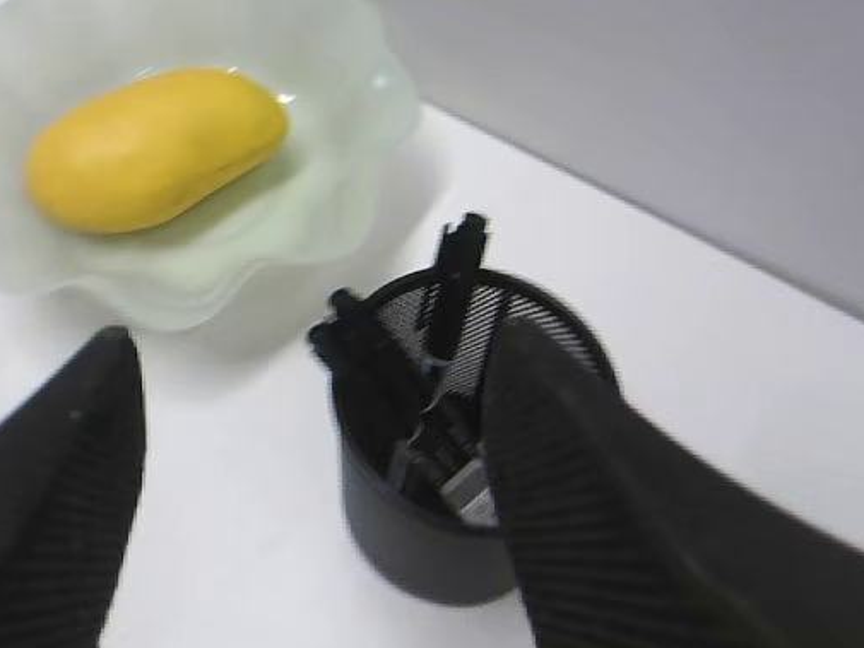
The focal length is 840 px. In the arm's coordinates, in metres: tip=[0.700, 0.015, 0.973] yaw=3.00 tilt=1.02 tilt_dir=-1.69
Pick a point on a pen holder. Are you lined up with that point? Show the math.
Pen holder: pixel (443, 559)
Where the gripper would land if lowered straight down: (338, 615)
Error right in the image ≈ 0.032 m
Error up in the image ≈ 0.005 m
Image right, in the arm's axes = (cos(yaw), sin(yaw)) = (cos(3.00), sin(3.00)) = (-0.990, 0.141)
Image up, in the arm's axes = (-sin(yaw), cos(yaw)) = (-0.141, -0.990)
Move = error right × image right + error up × image up = 0.032 × (-0.990, 0.141) + 0.005 × (-0.141, -0.990) = (-0.032, 0.000) m
New position = tip + move = (0.700, 0.015) + (-0.032, 0.000) = (0.668, 0.015) m
Length of the move = √((-0.032)² + 0.000²) = 0.032 m
Lined up (within 0.02 m)? 0.032 ≥ 0.02, so no
